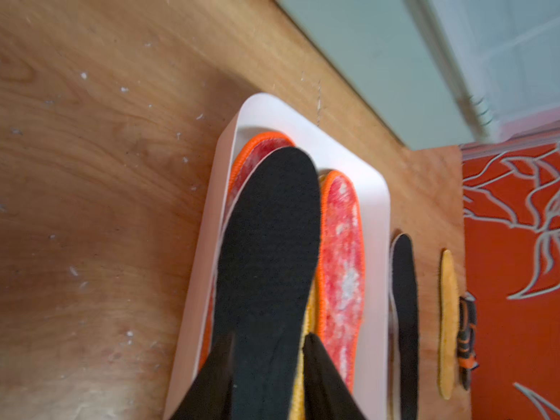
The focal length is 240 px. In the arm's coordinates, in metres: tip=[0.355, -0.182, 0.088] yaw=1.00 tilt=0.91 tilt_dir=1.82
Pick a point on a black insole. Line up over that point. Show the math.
Black insole: at (270, 246)
Where the gripper would land: (216, 322)
Error right in the picture ≈ 0.036 m
Error up in the picture ≈ 0.037 m
Picture right, in the arm's axes = (cos(yaw), sin(yaw)) = (cos(1.00), sin(1.00)) = (0.540, 0.841)
Picture up, in the arm's axes = (-sin(yaw), cos(yaw)) = (-0.841, 0.540)
Move = error right · picture right + error up · picture up = 0.036 · (0.540, 0.841) + 0.037 · (-0.841, 0.540) = (-0.012, 0.050) m
Target = tip + move = (0.355, -0.182) + (-0.012, 0.050) = (0.343, -0.132) m
Distance to move = √((-0.012)² + 0.050²) = 0.051 m
Lined up already (within 0.02 m)? 0.051 ≥ 0.02, so no
